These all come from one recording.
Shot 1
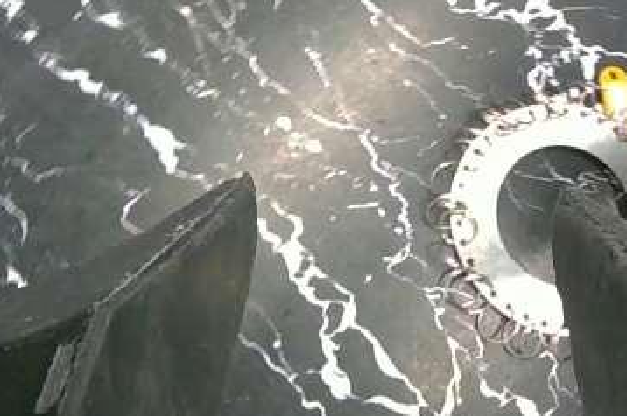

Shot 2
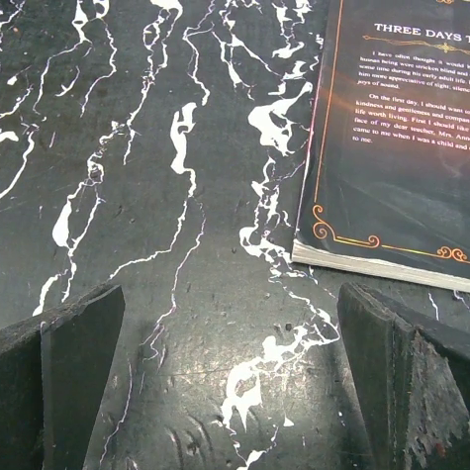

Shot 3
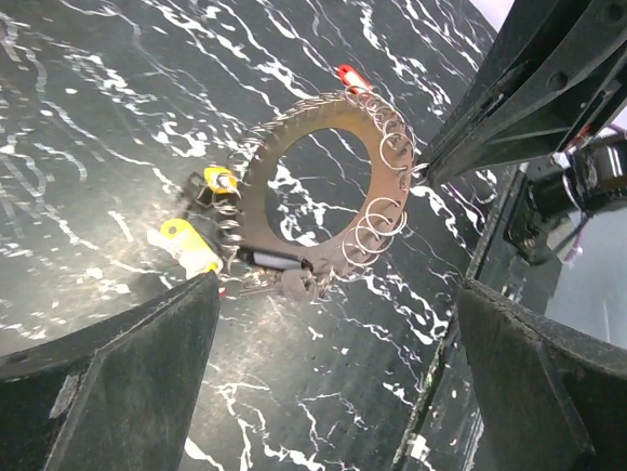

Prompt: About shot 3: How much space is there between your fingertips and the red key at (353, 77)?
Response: 15.4 inches

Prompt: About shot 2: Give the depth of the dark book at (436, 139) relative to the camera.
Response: 8.1 inches

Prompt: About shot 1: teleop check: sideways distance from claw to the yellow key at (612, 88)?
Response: 5.3 inches right

